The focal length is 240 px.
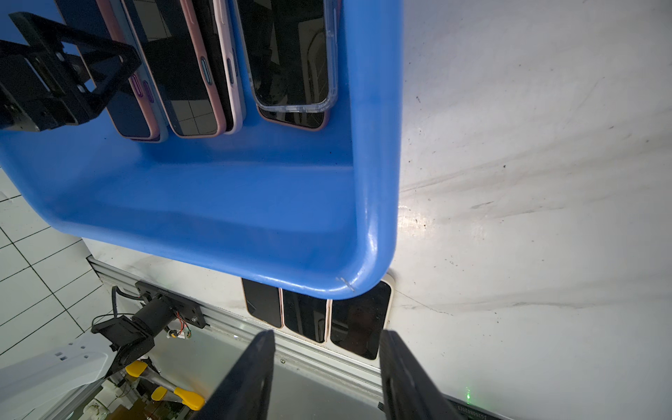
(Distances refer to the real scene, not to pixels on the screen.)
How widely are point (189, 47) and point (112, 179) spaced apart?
211 millimetres

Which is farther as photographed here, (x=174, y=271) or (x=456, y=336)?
(x=174, y=271)

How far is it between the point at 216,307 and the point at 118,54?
1.330 feet

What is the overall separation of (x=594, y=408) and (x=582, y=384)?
3.5 centimetres

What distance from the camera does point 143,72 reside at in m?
0.24

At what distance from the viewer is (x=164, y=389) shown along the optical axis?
0.81 meters

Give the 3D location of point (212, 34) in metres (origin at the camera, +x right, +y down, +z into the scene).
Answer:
(-0.095, -0.136, 0.195)

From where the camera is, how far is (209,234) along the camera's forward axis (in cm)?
18.9

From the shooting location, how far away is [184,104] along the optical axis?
9.14 inches

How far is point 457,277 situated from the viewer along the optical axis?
0.24 meters

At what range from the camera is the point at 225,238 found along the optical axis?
0.18 metres

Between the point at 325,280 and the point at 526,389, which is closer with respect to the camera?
the point at 325,280

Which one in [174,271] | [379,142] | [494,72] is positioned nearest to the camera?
[379,142]

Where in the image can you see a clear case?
(291, 54)

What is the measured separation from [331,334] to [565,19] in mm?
368

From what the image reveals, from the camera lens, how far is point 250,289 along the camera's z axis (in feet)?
1.24

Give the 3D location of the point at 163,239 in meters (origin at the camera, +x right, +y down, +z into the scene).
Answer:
(-0.138, 0.023, 0.197)

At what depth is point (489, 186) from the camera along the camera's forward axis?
19.3 centimetres
